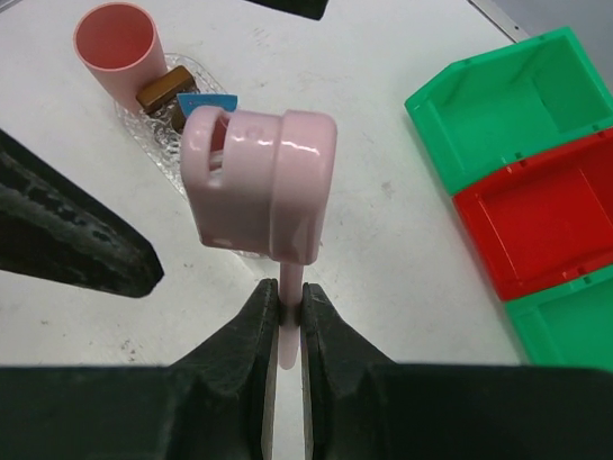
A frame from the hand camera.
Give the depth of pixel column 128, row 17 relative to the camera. 437 mm
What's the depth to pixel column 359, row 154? 511 mm
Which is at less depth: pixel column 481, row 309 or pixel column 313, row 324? pixel column 313, row 324
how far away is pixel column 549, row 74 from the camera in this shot 507 mm
